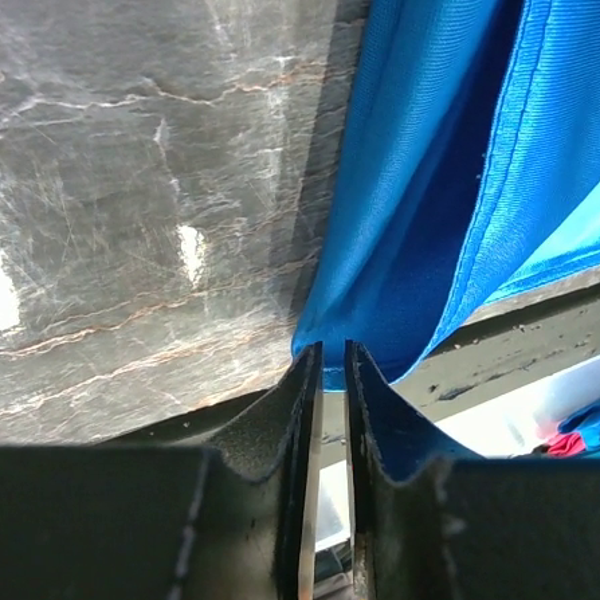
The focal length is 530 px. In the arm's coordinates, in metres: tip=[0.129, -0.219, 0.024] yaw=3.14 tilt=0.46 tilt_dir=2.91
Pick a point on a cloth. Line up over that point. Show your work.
Cloth: at (552, 122)
Going straight down, the gripper lands at: (318, 329)
Error right in the picture ≈ 0.055 m
Error up in the picture ≈ 0.059 m
Picture right, in the arm's axes = (cos(yaw), sin(yaw)) = (cos(3.14), sin(3.14)) = (-1.000, 0.002)
Picture up, in the arm's axes = (-sin(yaw), cos(yaw)) = (-0.002, -1.000)
Move = error right × picture right + error up × picture up = 0.055 × (-1.000, 0.002) + 0.059 × (-0.002, -1.000) = (-0.055, -0.059) m
Target = tip + move = (0.129, -0.219) + (-0.055, -0.059) = (0.074, -0.278) m
Distance to move = √((-0.055)² + (-0.059)²) = 0.081 m
Already lined up (within 0.02 m)? 0.081 ≥ 0.02, so no
